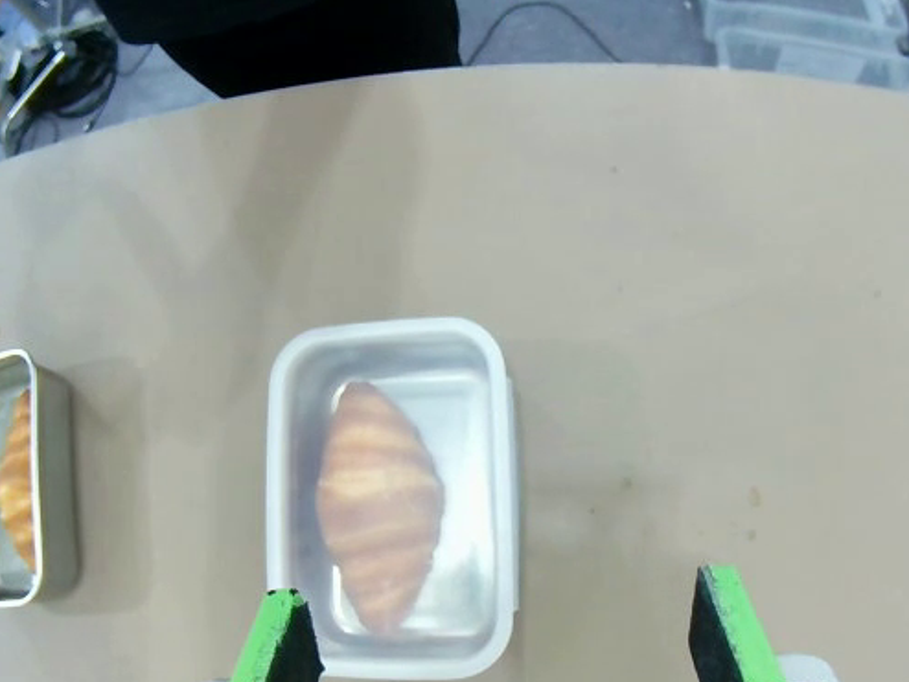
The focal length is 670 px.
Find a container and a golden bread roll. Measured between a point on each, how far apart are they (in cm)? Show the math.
Container: at (440, 370), depth: about 40.2 cm
Golden bread roll: at (378, 491), depth: about 35.8 cm
Gap across the image: about 7.6 cm
Depth gap = 40.2 - 35.8 = 4.4 cm
Total distance = sqrt(gap across the image^2 + depth gap^2) = sqrt(7.6^2 + 4.4^2) = 8.8 cm
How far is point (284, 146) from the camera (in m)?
0.45
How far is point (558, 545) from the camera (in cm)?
38.9
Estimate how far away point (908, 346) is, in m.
0.38
